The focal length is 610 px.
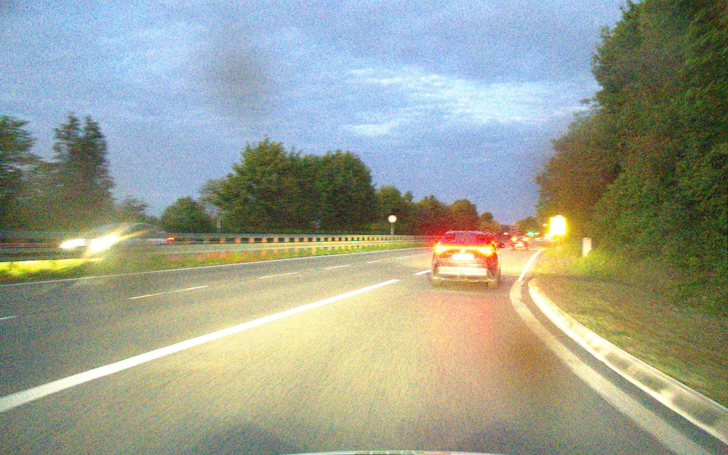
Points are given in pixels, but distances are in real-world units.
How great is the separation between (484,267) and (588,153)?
28.7 metres

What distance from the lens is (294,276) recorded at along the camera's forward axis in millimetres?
18268

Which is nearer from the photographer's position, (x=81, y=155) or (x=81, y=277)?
(x=81, y=277)

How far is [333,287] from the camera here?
15.7 metres

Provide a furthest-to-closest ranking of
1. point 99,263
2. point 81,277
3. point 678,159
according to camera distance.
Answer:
1. point 99,263
2. point 678,159
3. point 81,277

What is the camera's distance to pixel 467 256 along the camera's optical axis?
16.2 meters

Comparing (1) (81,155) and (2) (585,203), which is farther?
(1) (81,155)

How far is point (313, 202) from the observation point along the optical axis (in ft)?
255

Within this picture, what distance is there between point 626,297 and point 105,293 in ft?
38.0

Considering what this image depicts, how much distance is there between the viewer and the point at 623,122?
2100 centimetres

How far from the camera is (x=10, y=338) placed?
7.75m

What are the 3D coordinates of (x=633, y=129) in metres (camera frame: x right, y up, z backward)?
(7.94, 2.72, -18.45)

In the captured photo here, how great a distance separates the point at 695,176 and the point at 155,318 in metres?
14.3

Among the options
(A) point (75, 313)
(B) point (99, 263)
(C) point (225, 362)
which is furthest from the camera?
(B) point (99, 263)

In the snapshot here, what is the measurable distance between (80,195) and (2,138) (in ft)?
25.5

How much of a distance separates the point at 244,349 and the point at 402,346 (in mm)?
2049

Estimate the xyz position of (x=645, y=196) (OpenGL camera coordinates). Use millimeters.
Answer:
(9942, 941, -22117)

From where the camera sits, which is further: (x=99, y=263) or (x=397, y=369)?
(x=99, y=263)

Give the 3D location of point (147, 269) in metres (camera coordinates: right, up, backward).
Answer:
(-7.02, -1.37, -19.32)

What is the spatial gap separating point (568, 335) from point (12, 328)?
8.04 meters

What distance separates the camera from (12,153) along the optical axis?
47497 millimetres

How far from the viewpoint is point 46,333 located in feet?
26.6

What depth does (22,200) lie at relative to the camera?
165 feet
